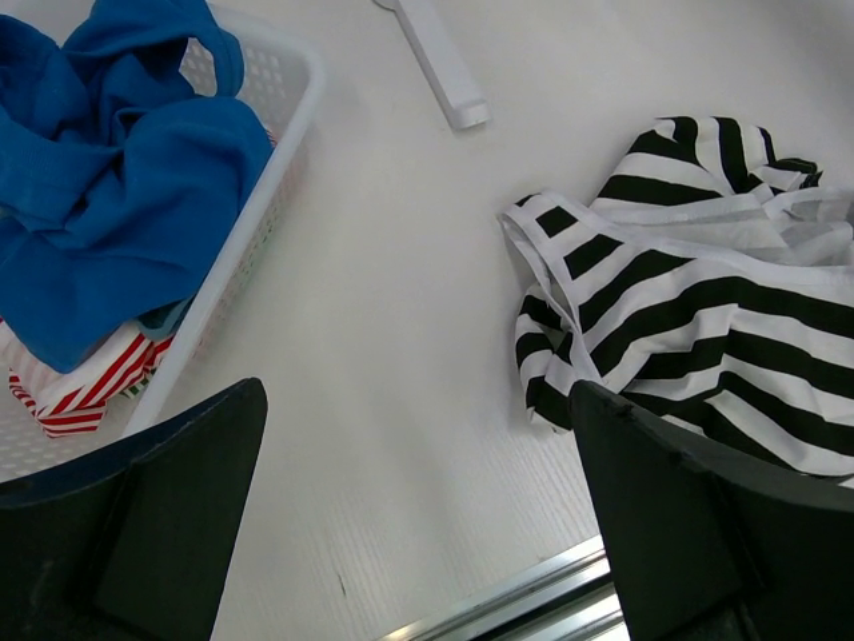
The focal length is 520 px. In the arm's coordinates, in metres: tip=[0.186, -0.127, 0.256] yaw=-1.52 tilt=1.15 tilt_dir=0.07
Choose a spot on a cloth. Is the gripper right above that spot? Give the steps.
Cloth: at (727, 341)
Where the gripper would land: (439, 444)
Gap right in the image ≈ 0.186 m
Gap up in the image ≈ 0.062 m
Image right, in the arm's axes = (cos(yaw), sin(yaw)) = (cos(-1.52), sin(-1.52)) = (0.051, -0.999)
Image up, in the arm's axes = (-sin(yaw), cos(yaw)) = (0.999, 0.051)
Move = gap right × image right + gap up × image up = 0.186 × (0.051, -0.999) + 0.062 × (0.999, 0.051) = (0.071, -0.183) m
New position = tip + move = (0.186, -0.127) + (0.071, -0.183) = (0.257, -0.310) m
Length of the move = √(0.071² + (-0.183)²) = 0.196 m
Lined up (within 0.02 m)? 0.196 ≥ 0.02, so no
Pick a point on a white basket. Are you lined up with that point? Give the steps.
White basket: at (283, 87)
Where the gripper would land: (439, 444)
Gap right in the image ≈ -0.120 m
Gap up in the image ≈ 0.259 m
Image right, in the arm's axes = (cos(yaw), sin(yaw)) = (cos(-1.52), sin(-1.52)) = (0.051, -0.999)
Image up, in the arm's axes = (-sin(yaw), cos(yaw)) = (0.999, 0.051)
Move = gap right × image right + gap up × image up = -0.120 × (0.051, -0.999) + 0.259 × (0.999, 0.051) = (0.253, 0.133) m
New position = tip + move = (0.186, -0.127) + (0.253, 0.133) = (0.439, 0.006) m
Length of the move = √(0.253² + 0.133²) = 0.286 m
Lined up (within 0.02 m)? 0.286 ≥ 0.02, so no
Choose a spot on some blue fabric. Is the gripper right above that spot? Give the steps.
Blue fabric: at (128, 172)
Where the gripper would land: (439, 444)
Gap right in the image ≈ -0.173 m
Gap up in the image ≈ 0.138 m
Image right, in the arm's axes = (cos(yaw), sin(yaw)) = (cos(-1.52), sin(-1.52)) = (0.051, -0.999)
Image up, in the arm's axes = (-sin(yaw), cos(yaw)) = (0.999, 0.051)
Move = gap right × image right + gap up × image up = -0.173 × (0.051, -0.999) + 0.138 × (0.999, 0.051) = (0.129, 0.180) m
New position = tip + move = (0.186, -0.127) + (0.129, 0.180) = (0.315, 0.053) m
Length of the move = √(0.129² + 0.180²) = 0.221 m
Lined up (within 0.02 m)? 0.221 ≥ 0.02, so no
